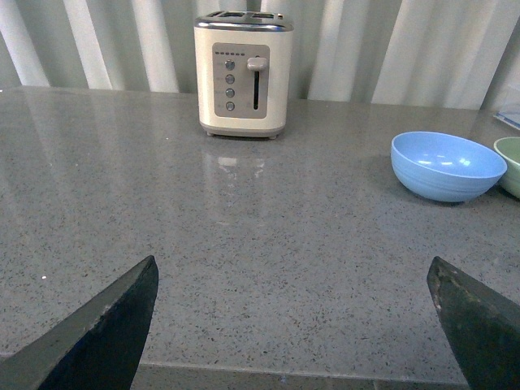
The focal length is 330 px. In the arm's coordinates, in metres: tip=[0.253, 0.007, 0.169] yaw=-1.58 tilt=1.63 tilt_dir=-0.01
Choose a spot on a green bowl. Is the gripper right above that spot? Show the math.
Green bowl: at (510, 162)
Where the gripper would land: below the image
Gap right in the image ≈ 0.300 m
Gap up in the image ≈ 0.289 m
Image right, in the arm's axes = (cos(yaw), sin(yaw)) = (cos(-1.58), sin(-1.58)) = (-0.009, -1.000)
Image up, in the arm's axes = (-sin(yaw), cos(yaw)) = (1.000, -0.009)
Move = gap right × image right + gap up × image up = 0.300 × (-0.009, -1.000) + 0.289 × (1.000, -0.009) = (0.286, -0.303) m
Target = tip + move = (0.253, 0.007) + (0.286, -0.303) = (0.539, -0.296) m
Distance to move = √(0.286² + (-0.303)²) = 0.417 m
Lined up (within 0.02 m)? 0.417 ≥ 0.02, so no
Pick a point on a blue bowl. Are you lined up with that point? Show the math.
Blue bowl: at (446, 164)
Where the gripper would land: below the image
Gap right in the image ≈ 0.256 m
Gap up in the image ≈ 0.344 m
Image right, in the arm's axes = (cos(yaw), sin(yaw)) = (cos(-1.58), sin(-1.58)) = (-0.009, -1.000)
Image up, in the arm's axes = (-sin(yaw), cos(yaw)) = (1.000, -0.009)
Move = gap right × image right + gap up × image up = 0.256 × (-0.009, -1.000) + 0.344 × (1.000, -0.009) = (0.342, -0.259) m
Target = tip + move = (0.253, 0.007) + (0.342, -0.259) = (0.595, -0.252) m
Distance to move = √(0.342² + (-0.259)²) = 0.429 m
Lined up (within 0.02 m)? 0.429 ≥ 0.02, so no
